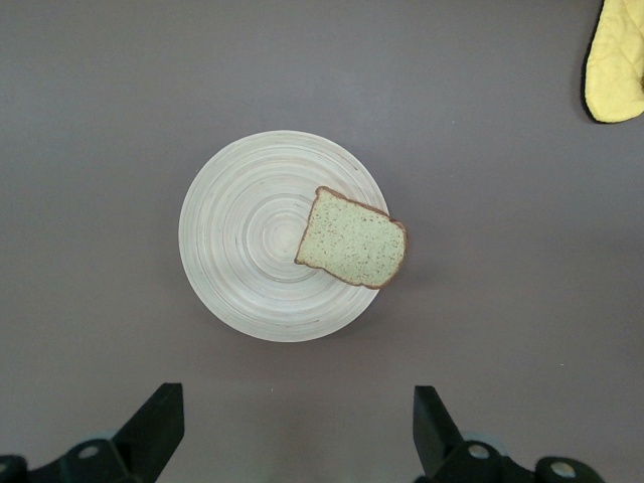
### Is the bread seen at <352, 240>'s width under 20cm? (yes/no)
Yes.

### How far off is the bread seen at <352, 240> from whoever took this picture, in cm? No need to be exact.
The camera is 53cm from the bread seen at <352, 240>.

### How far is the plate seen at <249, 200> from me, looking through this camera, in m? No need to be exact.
Roughly 0.56m.

